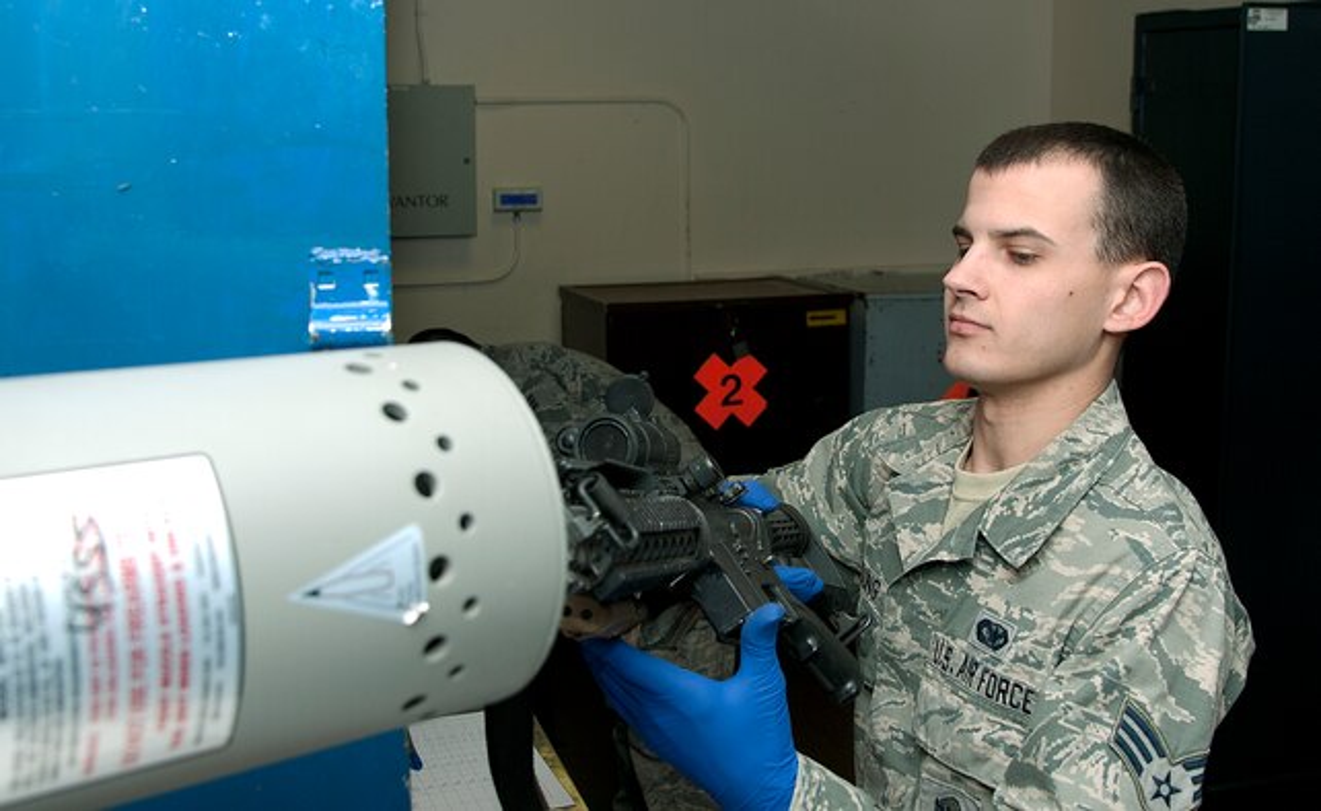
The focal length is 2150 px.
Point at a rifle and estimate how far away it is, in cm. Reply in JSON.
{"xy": [692, 536], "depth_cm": 193.8}
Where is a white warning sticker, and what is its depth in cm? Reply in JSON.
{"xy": [375, 581], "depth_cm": 160.9}
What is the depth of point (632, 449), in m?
1.918
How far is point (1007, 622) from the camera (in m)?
2.254
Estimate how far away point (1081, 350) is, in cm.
228.8
